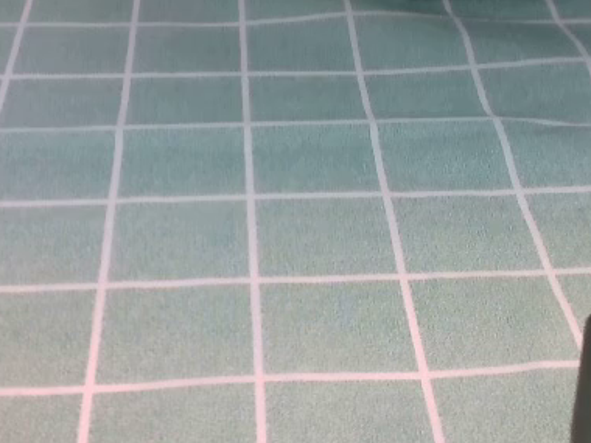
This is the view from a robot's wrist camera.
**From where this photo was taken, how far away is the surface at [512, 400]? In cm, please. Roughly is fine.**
27cm

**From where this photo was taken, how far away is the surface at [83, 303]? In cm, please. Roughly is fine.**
29cm

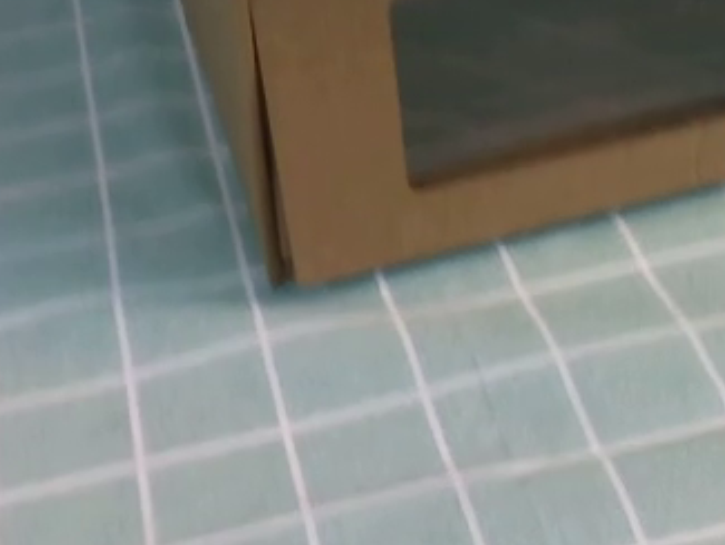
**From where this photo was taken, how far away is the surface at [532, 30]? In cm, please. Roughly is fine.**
46cm

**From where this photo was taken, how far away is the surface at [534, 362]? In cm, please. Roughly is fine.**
46cm

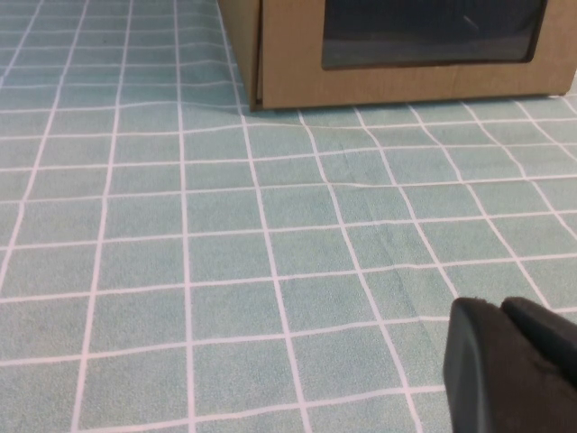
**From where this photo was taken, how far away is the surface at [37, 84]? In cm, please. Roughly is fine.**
45cm

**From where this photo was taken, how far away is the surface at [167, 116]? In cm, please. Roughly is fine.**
42cm

